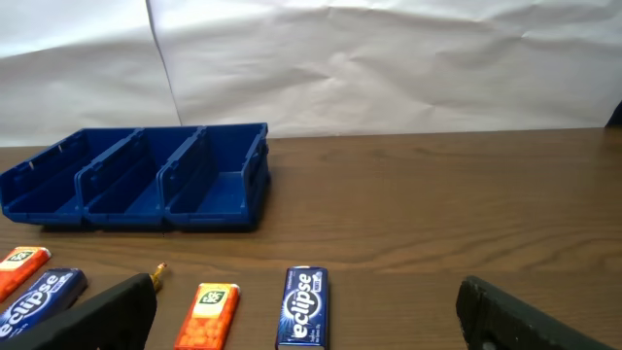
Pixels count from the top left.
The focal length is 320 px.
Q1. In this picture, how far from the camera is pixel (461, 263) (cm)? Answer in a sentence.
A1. Pixel (461, 263) lies at roughly 32.3 centimetres from the camera.

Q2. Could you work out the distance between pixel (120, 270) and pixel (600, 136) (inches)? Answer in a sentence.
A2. Taking depth into account, pixel (120, 270) and pixel (600, 136) are 30.1 inches apart.

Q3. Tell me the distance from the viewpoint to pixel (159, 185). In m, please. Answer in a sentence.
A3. From where the picture was taken, pixel (159, 185) is about 0.355 metres away.

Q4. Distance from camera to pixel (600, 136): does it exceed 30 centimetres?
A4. Yes

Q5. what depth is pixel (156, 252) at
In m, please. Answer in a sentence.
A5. The camera is separated from pixel (156, 252) by 0.362 metres.

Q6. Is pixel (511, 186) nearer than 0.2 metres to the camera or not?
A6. No

